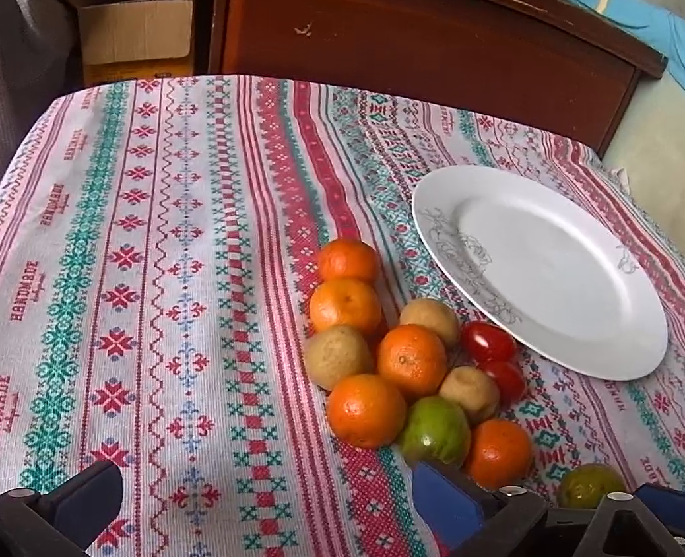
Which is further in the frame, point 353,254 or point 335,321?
point 353,254

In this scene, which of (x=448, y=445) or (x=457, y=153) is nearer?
(x=448, y=445)

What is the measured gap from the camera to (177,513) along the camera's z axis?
0.494 feet

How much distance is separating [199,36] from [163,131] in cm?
21.8

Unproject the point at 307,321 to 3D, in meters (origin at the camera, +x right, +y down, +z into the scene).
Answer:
(-0.017, 0.021, 0.235)

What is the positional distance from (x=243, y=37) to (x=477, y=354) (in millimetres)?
316

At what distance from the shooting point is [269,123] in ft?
1.23

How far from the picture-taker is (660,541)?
70mm

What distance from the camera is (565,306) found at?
295 mm

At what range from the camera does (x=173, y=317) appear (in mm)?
216

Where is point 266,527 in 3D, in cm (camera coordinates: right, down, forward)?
(-2.5, 8.7, 15.6)

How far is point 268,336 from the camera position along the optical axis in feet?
0.73

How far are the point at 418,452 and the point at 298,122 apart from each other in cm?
28.7

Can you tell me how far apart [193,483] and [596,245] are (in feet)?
1.12

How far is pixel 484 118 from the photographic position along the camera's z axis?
466 mm

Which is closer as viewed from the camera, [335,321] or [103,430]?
[103,430]

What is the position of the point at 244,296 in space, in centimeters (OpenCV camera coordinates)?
(-4.7, 0.9, 23.6)

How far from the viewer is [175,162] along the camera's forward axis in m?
0.31

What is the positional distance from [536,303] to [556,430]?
89 mm

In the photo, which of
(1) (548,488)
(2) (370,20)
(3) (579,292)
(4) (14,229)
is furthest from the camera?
(2) (370,20)

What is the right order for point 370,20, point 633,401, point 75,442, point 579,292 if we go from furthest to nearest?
point 370,20
point 579,292
point 633,401
point 75,442

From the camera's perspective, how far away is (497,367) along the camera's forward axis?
0.23 m

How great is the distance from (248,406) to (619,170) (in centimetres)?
52.8
